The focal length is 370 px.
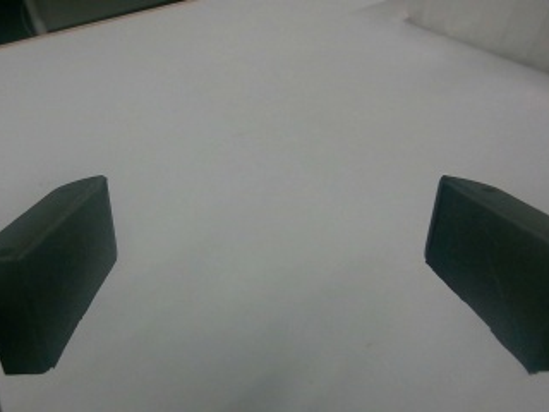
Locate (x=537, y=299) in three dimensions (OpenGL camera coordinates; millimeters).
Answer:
(48, -17, -72)

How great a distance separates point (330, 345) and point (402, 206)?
91 mm

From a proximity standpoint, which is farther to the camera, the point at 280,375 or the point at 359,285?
the point at 359,285

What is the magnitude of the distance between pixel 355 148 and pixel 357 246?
8.1 centimetres

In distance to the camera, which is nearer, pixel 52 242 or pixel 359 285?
pixel 52 242

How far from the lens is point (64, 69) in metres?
0.30

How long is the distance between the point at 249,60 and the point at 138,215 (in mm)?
198

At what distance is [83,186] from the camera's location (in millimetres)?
87

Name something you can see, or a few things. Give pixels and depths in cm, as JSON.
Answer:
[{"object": "bin", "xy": [506, 31], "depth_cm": 33.5}]

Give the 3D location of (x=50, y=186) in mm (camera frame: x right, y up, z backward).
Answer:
(-126, 11, -200)

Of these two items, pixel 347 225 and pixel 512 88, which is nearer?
pixel 347 225

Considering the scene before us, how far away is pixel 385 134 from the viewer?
0.825ft

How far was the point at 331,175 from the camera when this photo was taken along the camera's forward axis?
0.717 feet

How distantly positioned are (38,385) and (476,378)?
158 millimetres

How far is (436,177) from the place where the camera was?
0.22 m

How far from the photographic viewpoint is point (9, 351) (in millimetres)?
64

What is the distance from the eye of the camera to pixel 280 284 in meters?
0.16

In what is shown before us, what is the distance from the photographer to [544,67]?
0.33 metres
